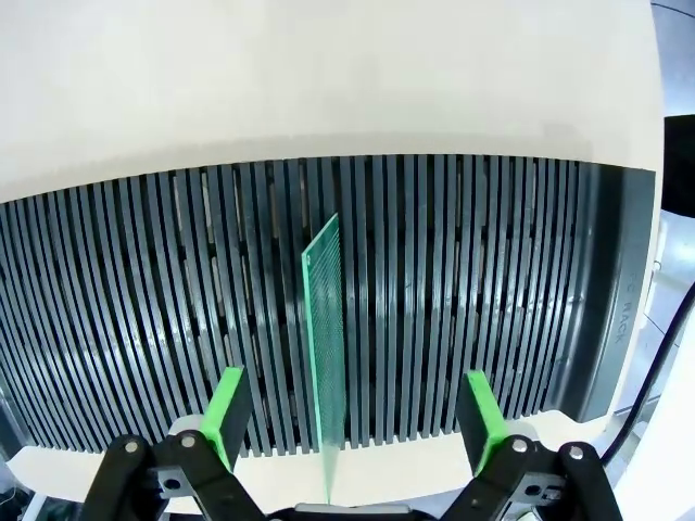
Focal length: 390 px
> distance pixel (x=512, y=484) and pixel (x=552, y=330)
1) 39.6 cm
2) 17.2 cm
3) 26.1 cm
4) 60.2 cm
2) 17.2 cm
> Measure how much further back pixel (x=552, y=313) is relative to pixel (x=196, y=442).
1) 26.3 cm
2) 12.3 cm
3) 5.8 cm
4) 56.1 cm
2) 12.3 cm
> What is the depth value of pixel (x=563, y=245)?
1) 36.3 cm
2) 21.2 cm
2) 21.2 cm
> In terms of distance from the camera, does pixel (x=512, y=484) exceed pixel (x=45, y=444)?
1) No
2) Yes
1) No
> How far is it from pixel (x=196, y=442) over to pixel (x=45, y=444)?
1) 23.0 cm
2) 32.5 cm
1) 23.0 cm
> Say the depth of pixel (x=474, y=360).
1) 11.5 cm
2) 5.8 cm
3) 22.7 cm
3) 22.7 cm
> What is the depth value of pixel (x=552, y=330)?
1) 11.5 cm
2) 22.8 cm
2) 22.8 cm
